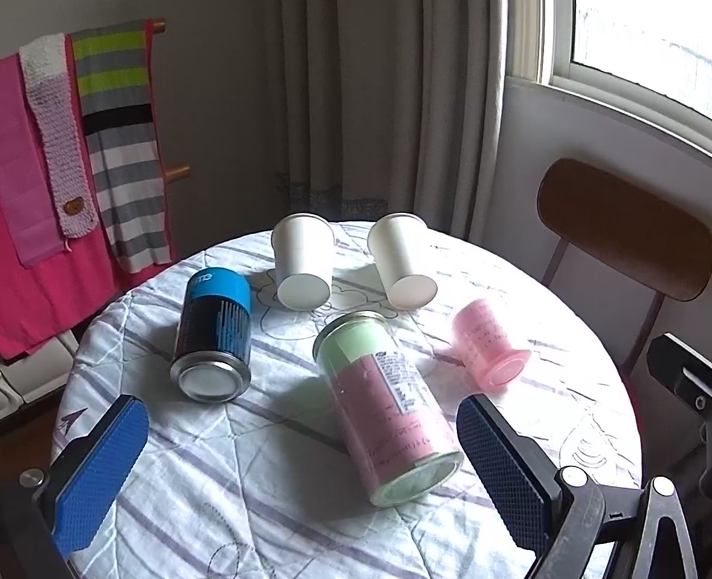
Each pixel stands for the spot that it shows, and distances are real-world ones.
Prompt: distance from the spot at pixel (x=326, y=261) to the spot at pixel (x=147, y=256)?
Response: 80.7 centimetres

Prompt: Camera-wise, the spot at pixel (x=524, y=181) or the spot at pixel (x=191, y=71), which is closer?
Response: the spot at pixel (x=524, y=181)

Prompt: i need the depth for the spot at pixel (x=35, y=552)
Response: 3.4 centimetres

